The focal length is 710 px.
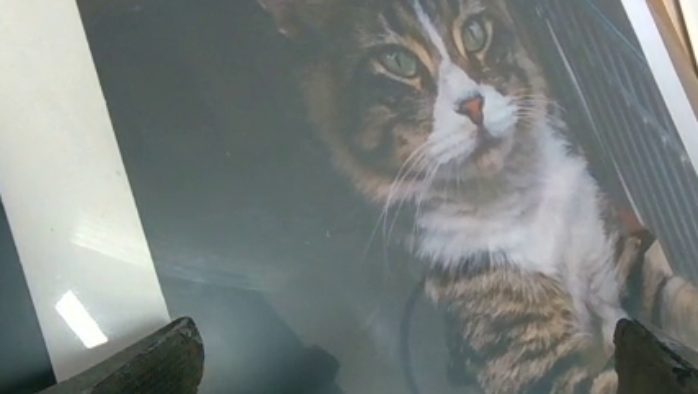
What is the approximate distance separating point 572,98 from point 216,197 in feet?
0.464

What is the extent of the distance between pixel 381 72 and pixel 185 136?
0.063m

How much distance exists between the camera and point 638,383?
12.4cm

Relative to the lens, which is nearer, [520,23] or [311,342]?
[311,342]

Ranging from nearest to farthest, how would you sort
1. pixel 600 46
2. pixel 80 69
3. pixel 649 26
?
1. pixel 80 69
2. pixel 600 46
3. pixel 649 26

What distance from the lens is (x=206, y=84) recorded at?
0.172 m

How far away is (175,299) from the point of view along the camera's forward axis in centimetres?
15.7

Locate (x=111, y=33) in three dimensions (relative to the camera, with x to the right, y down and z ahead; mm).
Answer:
(-52, -36, 162)

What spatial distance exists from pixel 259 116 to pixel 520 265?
95mm

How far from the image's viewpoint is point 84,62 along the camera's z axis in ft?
0.517

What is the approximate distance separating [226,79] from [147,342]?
7.1 centimetres

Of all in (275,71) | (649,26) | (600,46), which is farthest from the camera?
(649,26)

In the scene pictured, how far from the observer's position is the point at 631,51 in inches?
10.89

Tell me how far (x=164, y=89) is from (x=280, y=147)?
3.1 centimetres

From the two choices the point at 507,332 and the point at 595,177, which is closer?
the point at 507,332

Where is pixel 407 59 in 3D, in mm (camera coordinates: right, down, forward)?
(18, -40, 209)

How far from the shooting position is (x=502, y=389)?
0.204m

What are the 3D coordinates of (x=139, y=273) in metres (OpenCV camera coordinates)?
(-0.044, 0.017, 0.154)

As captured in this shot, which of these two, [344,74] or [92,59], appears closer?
[92,59]

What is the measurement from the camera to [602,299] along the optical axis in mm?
237

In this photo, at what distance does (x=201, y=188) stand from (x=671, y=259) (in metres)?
0.188

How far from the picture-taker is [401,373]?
185mm

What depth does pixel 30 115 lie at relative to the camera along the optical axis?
0.149m
